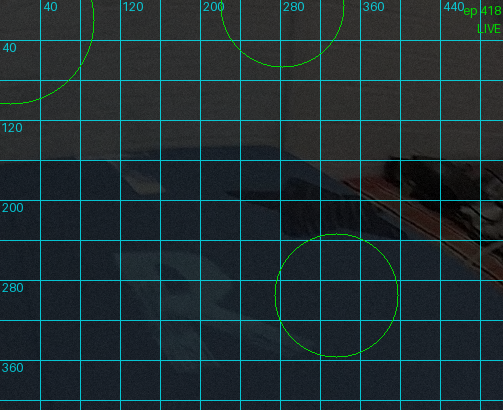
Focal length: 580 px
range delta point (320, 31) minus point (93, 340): 57.0 cm
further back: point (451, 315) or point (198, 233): Point (198, 233)
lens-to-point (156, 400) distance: 36.4 cm
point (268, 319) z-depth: 47.5 cm
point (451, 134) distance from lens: 120.2 cm
